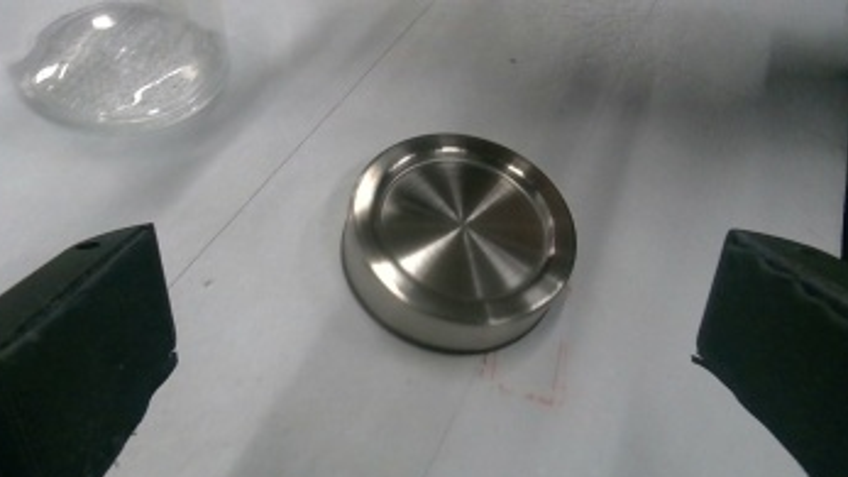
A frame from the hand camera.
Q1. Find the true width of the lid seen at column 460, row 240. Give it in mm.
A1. ~67mm.

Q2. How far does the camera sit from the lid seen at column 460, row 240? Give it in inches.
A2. ~6.2in.

